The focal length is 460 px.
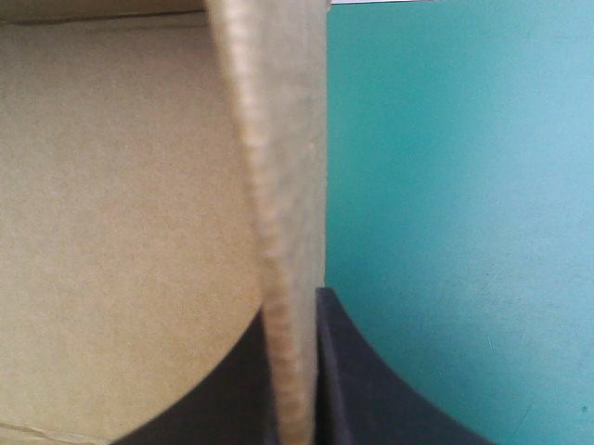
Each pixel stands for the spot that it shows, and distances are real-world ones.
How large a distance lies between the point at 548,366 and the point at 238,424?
36.3 cm

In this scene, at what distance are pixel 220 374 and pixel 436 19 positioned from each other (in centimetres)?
54.8

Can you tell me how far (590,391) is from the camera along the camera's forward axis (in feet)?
1.09

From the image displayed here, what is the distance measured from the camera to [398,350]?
404mm

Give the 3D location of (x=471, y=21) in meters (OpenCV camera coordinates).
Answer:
(0.196, -0.200, 0.515)

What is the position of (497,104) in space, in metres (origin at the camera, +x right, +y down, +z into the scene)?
(0.200, -0.096, 0.459)

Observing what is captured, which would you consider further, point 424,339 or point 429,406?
point 424,339

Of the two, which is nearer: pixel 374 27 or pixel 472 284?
pixel 472 284

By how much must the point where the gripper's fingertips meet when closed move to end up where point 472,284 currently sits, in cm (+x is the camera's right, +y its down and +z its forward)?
(15.1, 4.0, 27.6)

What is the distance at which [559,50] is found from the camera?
45.4 cm

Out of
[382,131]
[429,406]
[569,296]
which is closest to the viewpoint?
[429,406]

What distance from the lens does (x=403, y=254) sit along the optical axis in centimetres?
43.6

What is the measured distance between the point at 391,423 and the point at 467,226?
1.258ft

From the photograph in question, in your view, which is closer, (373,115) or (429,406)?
(429,406)

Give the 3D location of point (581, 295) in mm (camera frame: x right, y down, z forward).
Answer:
(222, 74, 360)

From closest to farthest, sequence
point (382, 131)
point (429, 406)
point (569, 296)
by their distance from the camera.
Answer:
1. point (429, 406)
2. point (569, 296)
3. point (382, 131)

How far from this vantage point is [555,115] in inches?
16.84

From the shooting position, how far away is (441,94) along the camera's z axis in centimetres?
49.3

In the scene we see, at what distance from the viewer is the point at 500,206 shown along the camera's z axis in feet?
1.36

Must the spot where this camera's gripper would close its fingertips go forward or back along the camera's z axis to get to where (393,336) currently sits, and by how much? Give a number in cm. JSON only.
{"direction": "forward", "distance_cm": 28.8}

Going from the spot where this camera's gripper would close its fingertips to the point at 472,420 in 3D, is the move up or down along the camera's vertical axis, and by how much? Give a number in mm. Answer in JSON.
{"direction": "down", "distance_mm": 139}

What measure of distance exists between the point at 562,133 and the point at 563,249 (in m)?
0.11

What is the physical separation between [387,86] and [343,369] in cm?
48.4

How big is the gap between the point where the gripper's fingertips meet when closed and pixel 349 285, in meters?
0.33

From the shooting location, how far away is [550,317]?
0.36 m

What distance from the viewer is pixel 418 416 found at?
0.07 m

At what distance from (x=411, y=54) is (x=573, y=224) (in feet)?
0.85
